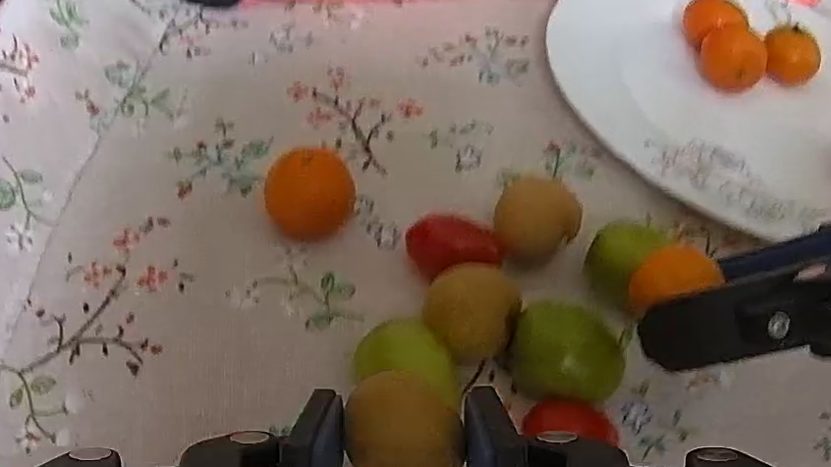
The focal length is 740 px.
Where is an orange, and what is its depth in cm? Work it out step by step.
Position in the image: (307, 195)
Edge pixels: (298, 148), (320, 238)
Span in the image = sqrt((320 - 298)^2 + (238 - 148)^2) = 93 px
True span ≈ 2.9 cm
Depth = focal length * true span / span in the image = 740 * 2.9 / 93 = 23.1 cm
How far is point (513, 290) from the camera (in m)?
0.21
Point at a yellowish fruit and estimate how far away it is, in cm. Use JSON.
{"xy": [400, 431], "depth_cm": 13.5}
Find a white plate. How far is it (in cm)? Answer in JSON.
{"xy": [754, 160], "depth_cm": 28.1}
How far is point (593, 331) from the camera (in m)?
0.20
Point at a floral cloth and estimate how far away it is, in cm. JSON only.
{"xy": [73, 271], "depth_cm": 22.5}
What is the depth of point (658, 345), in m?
0.17
